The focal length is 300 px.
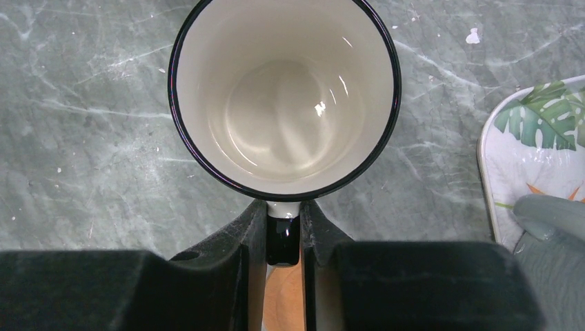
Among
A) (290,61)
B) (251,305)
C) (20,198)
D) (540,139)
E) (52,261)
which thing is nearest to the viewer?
(52,261)

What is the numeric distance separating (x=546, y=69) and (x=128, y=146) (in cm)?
31.9

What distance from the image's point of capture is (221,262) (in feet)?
0.210

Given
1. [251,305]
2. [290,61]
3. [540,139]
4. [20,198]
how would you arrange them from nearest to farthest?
[251,305], [290,61], [20,198], [540,139]

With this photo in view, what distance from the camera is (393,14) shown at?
0.724 ft

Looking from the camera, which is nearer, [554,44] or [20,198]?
[20,198]

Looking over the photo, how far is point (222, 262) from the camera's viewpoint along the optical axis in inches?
2.52

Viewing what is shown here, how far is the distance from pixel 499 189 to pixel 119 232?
281mm

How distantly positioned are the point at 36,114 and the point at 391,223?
263 mm

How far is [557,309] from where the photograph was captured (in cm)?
18.8

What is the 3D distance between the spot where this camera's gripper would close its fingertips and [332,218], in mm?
81

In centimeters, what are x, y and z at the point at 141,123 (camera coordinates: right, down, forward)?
(-11.0, -2.9, 20.9)

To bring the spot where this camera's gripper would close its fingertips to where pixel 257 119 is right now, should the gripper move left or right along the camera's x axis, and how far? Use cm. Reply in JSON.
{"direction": "left", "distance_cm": 2.0}

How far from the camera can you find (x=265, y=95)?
18.6 cm

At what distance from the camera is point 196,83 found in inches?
5.09

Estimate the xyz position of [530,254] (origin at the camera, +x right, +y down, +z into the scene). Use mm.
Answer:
(166, 65, 211)

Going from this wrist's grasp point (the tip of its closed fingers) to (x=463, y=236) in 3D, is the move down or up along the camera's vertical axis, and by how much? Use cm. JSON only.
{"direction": "down", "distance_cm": 3.7}

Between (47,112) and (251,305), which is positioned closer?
(251,305)

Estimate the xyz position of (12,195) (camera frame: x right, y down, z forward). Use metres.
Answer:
(-0.196, 0.022, 0.203)

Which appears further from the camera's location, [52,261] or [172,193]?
[172,193]

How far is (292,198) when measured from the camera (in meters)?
0.116

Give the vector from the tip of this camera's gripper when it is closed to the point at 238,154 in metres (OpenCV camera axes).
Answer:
(-0.029, -0.024, 0.025)

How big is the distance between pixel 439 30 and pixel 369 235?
0.163 meters

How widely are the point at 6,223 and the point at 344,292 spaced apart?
268mm

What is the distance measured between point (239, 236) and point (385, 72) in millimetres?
86

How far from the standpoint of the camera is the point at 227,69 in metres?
0.149

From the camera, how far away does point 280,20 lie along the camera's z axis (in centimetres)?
13.9
